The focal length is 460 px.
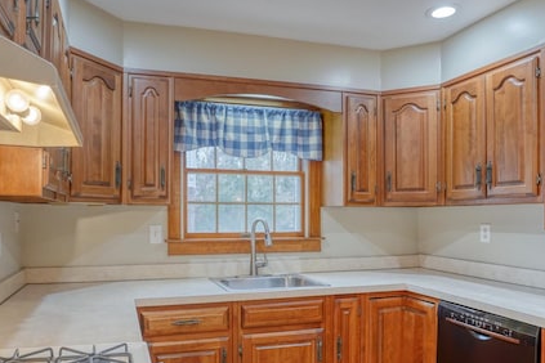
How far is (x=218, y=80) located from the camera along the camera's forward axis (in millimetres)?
2889

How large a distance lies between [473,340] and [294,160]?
169 centimetres

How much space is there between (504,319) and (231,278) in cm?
157

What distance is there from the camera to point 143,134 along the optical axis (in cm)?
268

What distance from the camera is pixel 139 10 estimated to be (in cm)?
265

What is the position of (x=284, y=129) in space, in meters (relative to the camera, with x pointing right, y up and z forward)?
(0.08, 0.35, 3.21)

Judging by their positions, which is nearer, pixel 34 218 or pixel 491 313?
pixel 491 313

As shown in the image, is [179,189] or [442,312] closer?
[442,312]

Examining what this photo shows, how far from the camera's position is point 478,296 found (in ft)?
7.47

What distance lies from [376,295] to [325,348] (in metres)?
0.43

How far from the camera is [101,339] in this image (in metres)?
1.49

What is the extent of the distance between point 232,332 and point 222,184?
1110mm

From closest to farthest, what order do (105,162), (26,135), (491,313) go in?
(26,135)
(491,313)
(105,162)

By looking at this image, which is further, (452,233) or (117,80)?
(452,233)

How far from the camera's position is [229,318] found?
241 centimetres

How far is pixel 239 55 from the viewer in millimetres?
2967

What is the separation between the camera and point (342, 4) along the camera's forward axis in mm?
2602

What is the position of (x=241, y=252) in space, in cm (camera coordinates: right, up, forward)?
(-21, -48, 309)

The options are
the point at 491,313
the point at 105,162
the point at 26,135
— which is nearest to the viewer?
the point at 26,135

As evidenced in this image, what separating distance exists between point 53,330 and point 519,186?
2.24 metres

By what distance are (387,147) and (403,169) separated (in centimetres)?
19

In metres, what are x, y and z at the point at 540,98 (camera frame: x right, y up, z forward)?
(1.31, 0.40, 2.30)

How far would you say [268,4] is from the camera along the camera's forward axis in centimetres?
260
